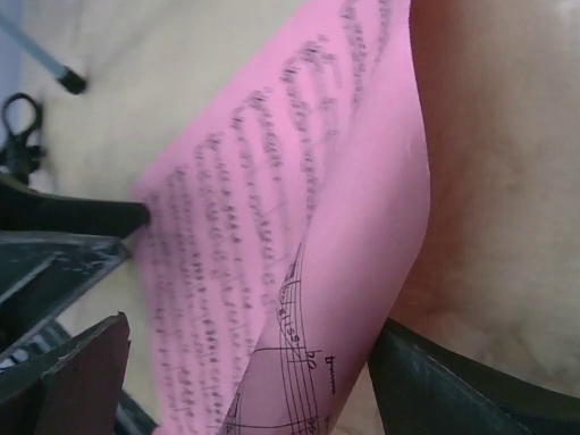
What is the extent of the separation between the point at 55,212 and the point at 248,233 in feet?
0.530

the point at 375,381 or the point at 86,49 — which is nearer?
the point at 375,381

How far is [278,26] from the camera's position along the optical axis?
22.3 centimetres

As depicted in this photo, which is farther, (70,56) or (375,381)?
(70,56)

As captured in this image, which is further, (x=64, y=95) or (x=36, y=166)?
(x=36, y=166)

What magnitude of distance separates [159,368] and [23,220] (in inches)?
5.35

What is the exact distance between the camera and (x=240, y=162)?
0.810ft

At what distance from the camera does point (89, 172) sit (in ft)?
1.428

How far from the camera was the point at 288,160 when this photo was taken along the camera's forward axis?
0.218 metres

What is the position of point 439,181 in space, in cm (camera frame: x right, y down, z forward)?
(4.7, -1.2, 16.0)

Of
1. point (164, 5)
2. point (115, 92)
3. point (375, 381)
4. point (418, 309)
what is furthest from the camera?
point (115, 92)

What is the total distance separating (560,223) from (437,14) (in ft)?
0.249

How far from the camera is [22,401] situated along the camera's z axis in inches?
2.98

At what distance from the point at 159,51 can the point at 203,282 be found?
158 mm

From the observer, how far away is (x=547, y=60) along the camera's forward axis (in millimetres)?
135

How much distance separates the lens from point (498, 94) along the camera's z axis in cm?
14.5

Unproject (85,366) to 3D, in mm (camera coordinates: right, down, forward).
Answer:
(-44, 32, 104)

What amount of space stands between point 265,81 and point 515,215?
0.133 metres

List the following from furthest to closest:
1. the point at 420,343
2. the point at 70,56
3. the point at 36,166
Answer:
the point at 36,166 > the point at 70,56 > the point at 420,343

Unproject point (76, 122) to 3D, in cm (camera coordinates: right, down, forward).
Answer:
(-20.9, -9.3, 46.5)

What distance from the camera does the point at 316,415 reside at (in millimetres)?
120

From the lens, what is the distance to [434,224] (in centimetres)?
16.2

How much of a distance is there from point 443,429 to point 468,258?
0.072 m
